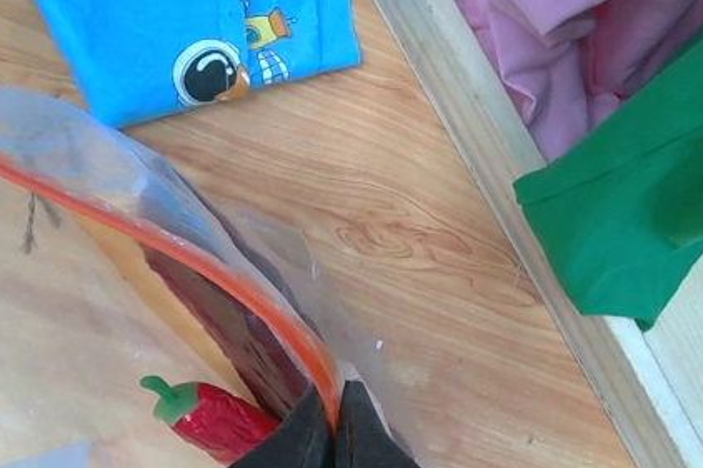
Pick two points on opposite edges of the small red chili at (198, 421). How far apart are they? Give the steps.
True span ≈ 3.2 cm
Opposite edges: (188, 440), (218, 387)
Span in pixels = √((218 - 188)² + (440 - 387)²) = 61 px
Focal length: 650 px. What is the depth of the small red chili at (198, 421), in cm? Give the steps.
Distance = focal length × true span / span in pixels = 650 × 3.2 / 61 = 34.1 cm
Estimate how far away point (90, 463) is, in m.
0.338
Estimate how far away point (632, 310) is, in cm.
35.7
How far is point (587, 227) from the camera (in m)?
0.272
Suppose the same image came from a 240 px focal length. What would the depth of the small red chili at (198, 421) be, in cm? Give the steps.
Distance = focal length × true span / span in pixels = 240 × 3.2 / 61 = 12.6 cm
